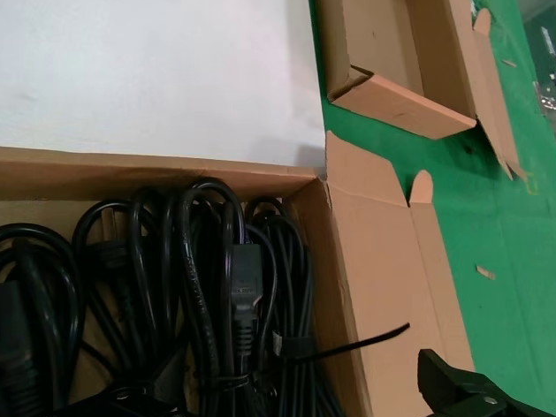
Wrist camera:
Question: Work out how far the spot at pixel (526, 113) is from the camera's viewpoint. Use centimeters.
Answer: 61.1 centimeters

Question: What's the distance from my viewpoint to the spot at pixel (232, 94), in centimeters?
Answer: 26.8 centimeters

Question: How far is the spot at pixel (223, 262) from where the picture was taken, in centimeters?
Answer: 17.1 centimeters

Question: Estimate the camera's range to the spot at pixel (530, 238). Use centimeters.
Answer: 50.1 centimeters

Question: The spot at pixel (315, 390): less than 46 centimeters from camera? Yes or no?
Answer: yes

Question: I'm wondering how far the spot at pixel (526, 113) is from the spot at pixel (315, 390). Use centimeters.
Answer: 65.3 centimeters

